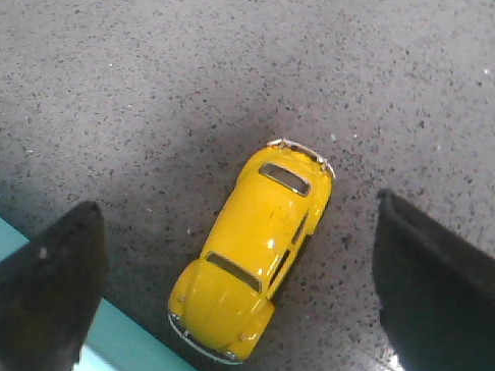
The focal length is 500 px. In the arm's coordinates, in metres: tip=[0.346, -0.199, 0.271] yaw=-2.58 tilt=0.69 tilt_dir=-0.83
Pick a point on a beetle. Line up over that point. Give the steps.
Beetle: pixel (255, 249)
Where the gripper would land: (261, 270)
Error right in the image ≈ -0.004 m
Error up in the image ≈ 0.009 m
Image right, in the arm's axes = (cos(yaw), sin(yaw)) = (cos(-2.58), sin(-2.58)) = (-0.846, -0.533)
Image up, in the arm's axes = (-sin(yaw), cos(yaw)) = (0.533, -0.846)
Move = error right * image right + error up * image up = -0.004 * (-0.846, -0.533) + 0.009 * (0.533, -0.846) = (0.008, -0.005) m
Goal = tip + move = (0.346, -0.199) + (0.008, -0.005) = (0.354, -0.204) m
Distance to move = sqrt(0.008^2 + (-0.005)^2) = 0.009 m
Lined up to begin with (within 0.02 m)? 0.009 < 0.02, so yes
